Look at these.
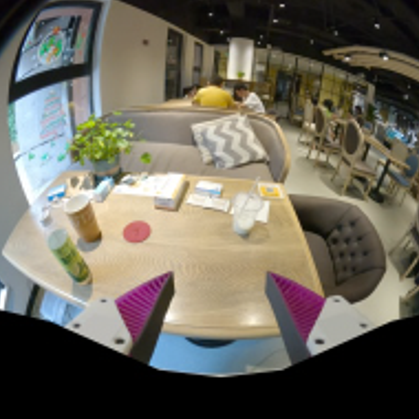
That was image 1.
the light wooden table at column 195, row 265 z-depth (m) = 0.480
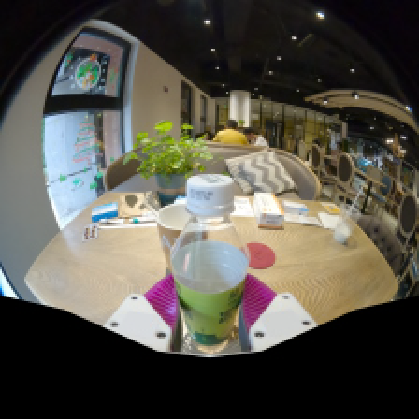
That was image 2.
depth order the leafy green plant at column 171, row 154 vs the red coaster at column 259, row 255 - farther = leafy green plant
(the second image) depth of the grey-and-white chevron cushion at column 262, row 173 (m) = 1.256
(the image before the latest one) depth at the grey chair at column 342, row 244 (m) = 0.770
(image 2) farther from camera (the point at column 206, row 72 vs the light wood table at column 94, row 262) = point at column 206, row 72
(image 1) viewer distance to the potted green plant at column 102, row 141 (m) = 0.628
